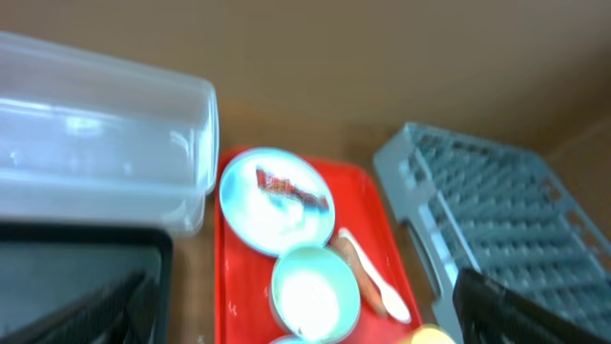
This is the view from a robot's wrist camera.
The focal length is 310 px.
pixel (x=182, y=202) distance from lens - 13.4 in
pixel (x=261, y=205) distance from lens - 18.3 in
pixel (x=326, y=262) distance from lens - 16.4 in
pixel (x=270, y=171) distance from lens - 20.0 in
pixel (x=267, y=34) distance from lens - 19.5 in
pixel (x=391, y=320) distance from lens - 17.6 in
